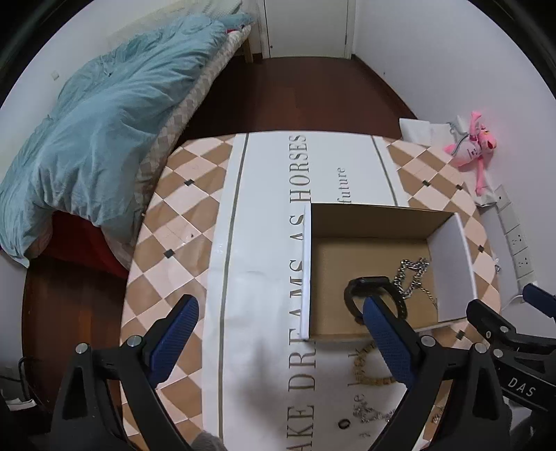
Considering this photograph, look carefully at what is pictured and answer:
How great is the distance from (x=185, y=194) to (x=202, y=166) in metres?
0.06

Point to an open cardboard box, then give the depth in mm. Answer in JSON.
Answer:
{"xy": [308, 271], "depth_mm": 166}

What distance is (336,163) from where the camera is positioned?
1.010ft

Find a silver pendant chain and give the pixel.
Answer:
[368,413]

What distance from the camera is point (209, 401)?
17.5cm

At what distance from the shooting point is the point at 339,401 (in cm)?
17.0

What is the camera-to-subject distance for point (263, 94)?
1245 millimetres

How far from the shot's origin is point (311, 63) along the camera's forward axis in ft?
5.08

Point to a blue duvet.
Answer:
[104,121]

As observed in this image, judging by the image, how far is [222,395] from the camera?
179 millimetres

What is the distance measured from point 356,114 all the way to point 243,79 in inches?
39.48

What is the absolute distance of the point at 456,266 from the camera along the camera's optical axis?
0.571ft

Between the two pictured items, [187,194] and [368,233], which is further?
[187,194]

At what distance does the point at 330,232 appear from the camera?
24.0 centimetres

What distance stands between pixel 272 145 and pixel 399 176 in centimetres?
21.5

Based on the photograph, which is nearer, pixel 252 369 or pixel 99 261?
pixel 252 369

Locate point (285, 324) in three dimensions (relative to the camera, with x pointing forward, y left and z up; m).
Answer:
(0.214, -0.006, -0.095)

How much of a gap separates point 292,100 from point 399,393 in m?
1.48

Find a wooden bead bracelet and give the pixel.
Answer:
(361,375)

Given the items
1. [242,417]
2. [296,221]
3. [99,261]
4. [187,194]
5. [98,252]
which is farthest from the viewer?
[99,261]

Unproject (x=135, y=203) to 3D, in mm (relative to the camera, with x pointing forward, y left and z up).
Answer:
(329, 268, 60)

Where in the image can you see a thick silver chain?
[411,273]

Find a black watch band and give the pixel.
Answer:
(351,299)
